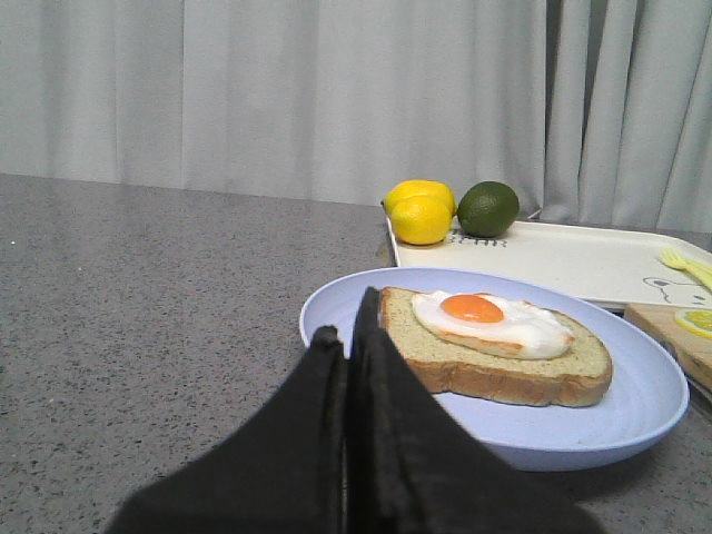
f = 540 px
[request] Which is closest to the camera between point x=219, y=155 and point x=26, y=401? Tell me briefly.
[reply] Should be point x=26, y=401.
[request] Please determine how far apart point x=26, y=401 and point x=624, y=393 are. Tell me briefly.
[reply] Best guess: 33.2 centimetres.
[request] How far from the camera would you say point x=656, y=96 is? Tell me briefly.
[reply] It's 76.5 centimetres away.
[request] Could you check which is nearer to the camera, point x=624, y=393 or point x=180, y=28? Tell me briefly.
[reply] Point x=624, y=393 is closer to the camera.
